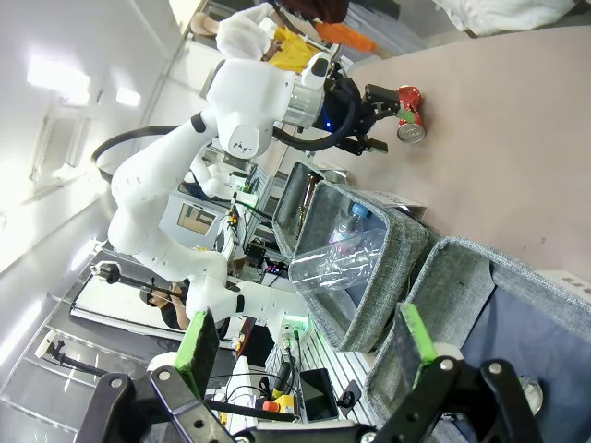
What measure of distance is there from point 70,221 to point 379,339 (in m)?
4.042

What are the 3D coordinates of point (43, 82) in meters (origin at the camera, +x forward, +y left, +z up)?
(2.072, 2.149, 1.236)

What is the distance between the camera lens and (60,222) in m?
3.103

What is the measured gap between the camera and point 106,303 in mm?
3765

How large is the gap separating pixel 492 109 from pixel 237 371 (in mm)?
1290

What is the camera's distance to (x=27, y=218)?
2.407m

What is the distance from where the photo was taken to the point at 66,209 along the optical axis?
318.4 centimetres

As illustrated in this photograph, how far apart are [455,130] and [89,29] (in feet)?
11.403

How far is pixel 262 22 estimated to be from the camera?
2.343m

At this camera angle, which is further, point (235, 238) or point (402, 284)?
point (235, 238)

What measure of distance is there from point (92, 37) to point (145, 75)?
174.1cm

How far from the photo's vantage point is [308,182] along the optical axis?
965 millimetres

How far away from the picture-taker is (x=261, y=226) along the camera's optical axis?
265.6cm

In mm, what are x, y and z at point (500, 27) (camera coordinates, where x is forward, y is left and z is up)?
(445, -368, 361)

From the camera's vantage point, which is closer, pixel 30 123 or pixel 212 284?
pixel 212 284

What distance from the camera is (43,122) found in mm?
2288

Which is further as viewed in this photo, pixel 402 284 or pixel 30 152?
pixel 30 152

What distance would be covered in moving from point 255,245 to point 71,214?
2.405 metres

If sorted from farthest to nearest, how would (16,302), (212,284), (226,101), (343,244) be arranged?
(16,302)
(212,284)
(343,244)
(226,101)

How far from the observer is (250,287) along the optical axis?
1.050m

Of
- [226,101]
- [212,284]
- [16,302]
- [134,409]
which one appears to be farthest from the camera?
[16,302]

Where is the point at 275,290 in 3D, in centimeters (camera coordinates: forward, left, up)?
(107.7, 6.8, -20.3)

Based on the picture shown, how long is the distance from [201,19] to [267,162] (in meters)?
1.303
